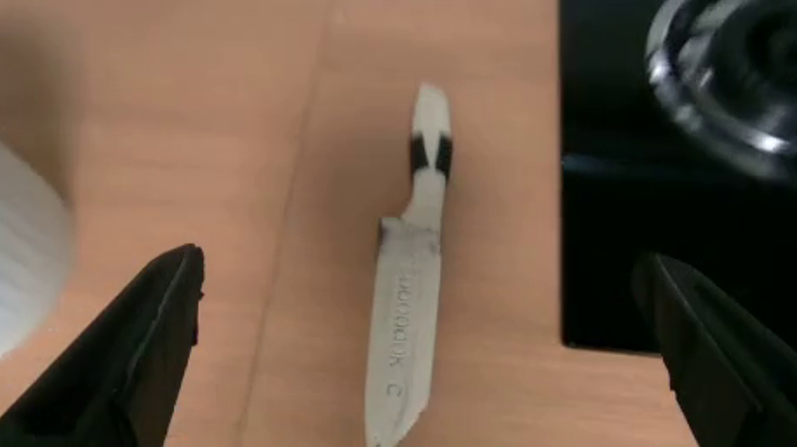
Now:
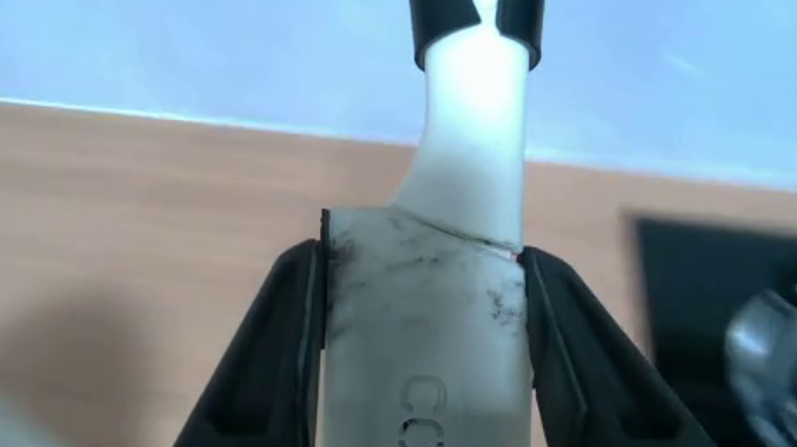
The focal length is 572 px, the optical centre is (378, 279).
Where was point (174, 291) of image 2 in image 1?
[82, 12]
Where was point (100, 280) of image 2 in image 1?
[3, 8]
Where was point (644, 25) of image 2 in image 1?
out of view
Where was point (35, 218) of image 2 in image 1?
out of view
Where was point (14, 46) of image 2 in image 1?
out of view
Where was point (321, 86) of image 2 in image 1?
out of view
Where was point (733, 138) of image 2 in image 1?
out of view
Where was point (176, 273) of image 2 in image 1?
out of view
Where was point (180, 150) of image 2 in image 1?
out of view
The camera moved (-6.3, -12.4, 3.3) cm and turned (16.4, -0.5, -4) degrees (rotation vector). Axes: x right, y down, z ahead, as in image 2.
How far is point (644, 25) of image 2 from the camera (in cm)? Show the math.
Same point in image 1: out of view, so can't triangulate
Estimated depth ≈ 51.2 cm
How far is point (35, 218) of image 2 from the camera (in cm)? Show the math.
Same point in image 1: out of view, so can't triangulate
Estimated depth ≈ 63.8 cm
